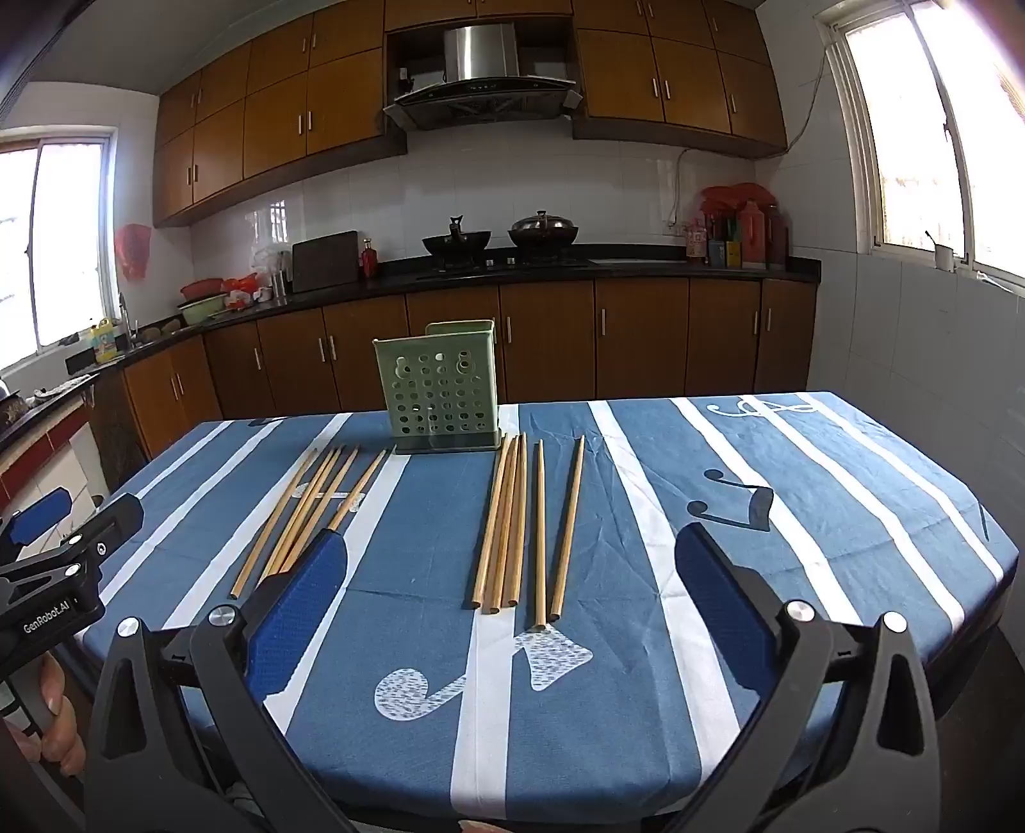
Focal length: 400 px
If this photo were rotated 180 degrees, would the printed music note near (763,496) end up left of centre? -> yes
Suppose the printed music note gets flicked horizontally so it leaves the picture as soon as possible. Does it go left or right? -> right
